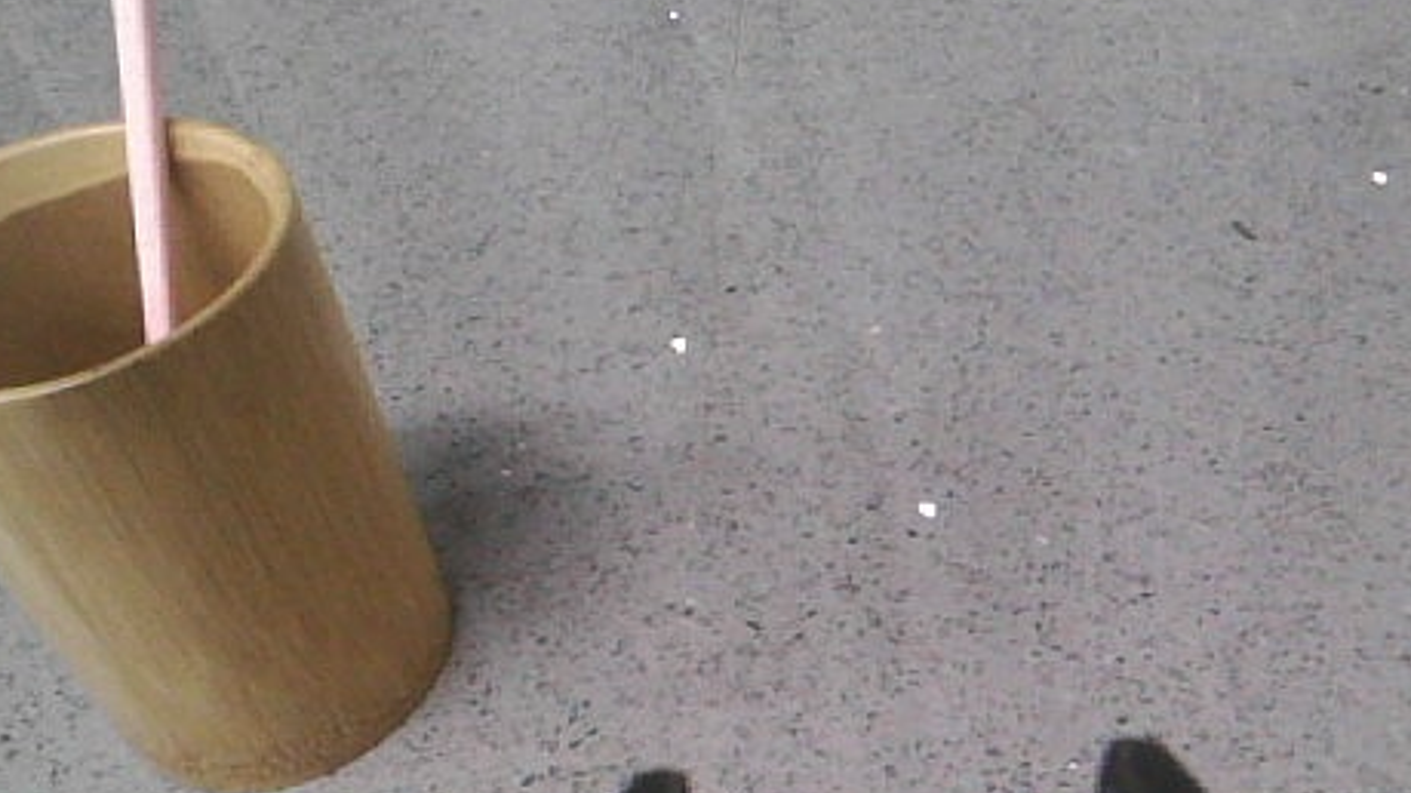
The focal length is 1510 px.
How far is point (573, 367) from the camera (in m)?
0.44
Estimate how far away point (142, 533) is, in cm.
27.7
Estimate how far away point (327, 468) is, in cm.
30.0
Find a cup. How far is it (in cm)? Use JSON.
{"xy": [195, 508], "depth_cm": 27.9}
